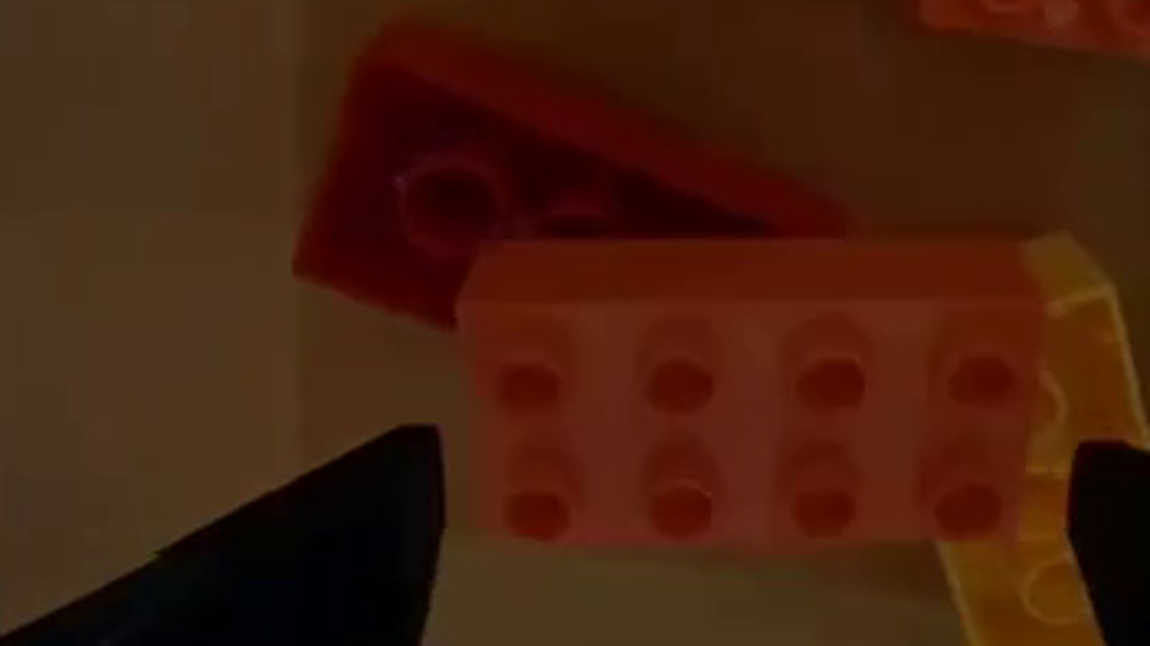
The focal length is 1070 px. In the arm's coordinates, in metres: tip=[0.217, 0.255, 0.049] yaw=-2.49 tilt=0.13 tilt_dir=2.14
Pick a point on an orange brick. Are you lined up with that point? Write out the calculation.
Orange brick: pixel (758, 395)
Where the gripper would land: (765, 413)
Error right in the image ~ 0.000 m
Error up in the image ~ 0.001 m
Image right, in the arm's axes = (cos(yaw), sin(yaw)) = (cos(-2.49), sin(-2.49)) = (-0.795, -0.606)
Image up, in the arm's axes = (-sin(yaw), cos(yaw)) = (0.606, -0.795)
Move = error right * image right + error up * image up = 0.000 * (-0.795, -0.606) + 0.001 * (0.606, -0.795) = (0.001, -0.001) m
Target = tip + move = (0.217, 0.255) + (0.001, -0.001) = (0.218, 0.254) m
Length of the move = sqrt(0.001**2 + (-0.001)**2) = 0.001 m
Lined up (within 0.02 m)? 0.001 < 0.02, so yes
